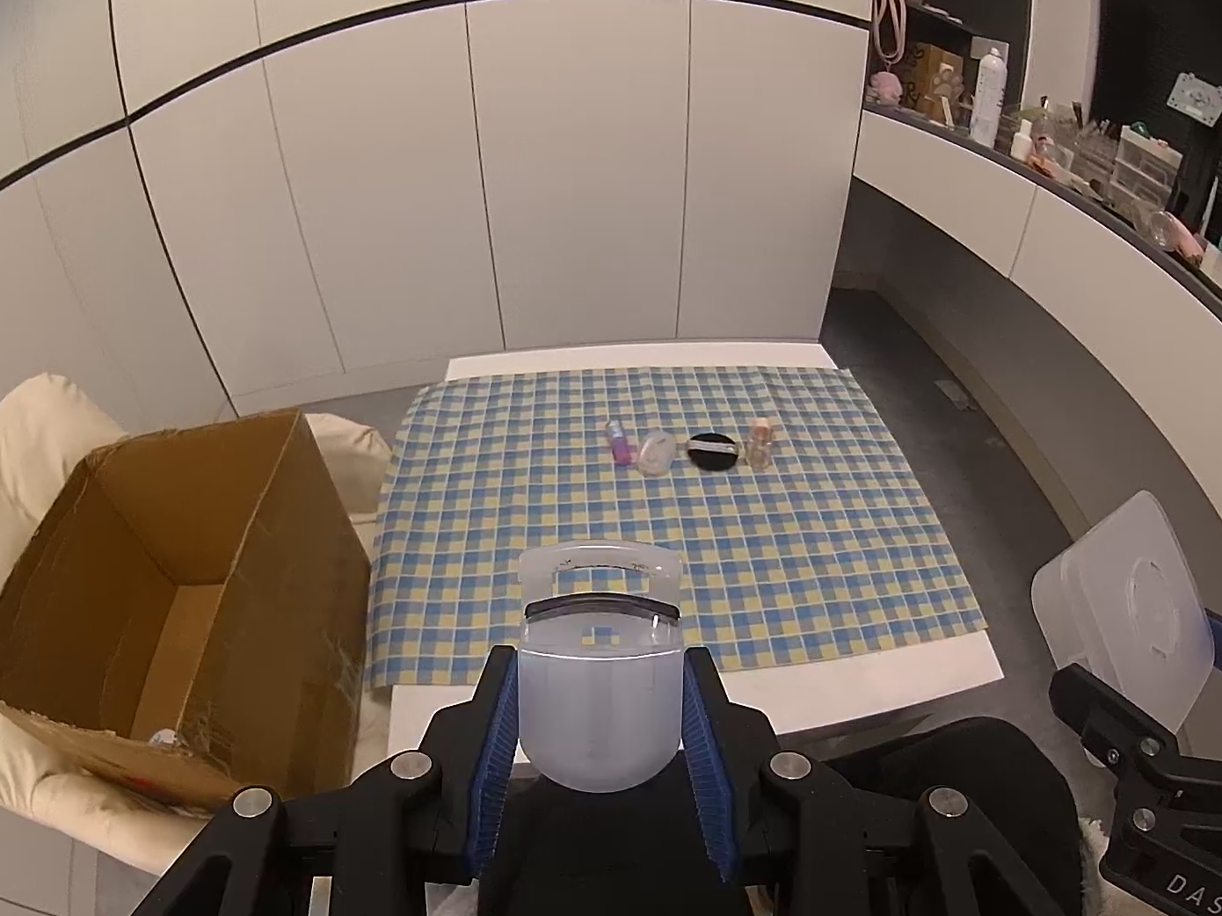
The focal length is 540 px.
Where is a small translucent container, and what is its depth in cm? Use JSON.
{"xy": [600, 657], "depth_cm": 10.9}
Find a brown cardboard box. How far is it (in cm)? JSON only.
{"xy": [191, 590], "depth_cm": 51.4}
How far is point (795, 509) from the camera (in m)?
0.53
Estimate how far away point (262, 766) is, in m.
0.27
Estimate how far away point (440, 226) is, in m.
1.10
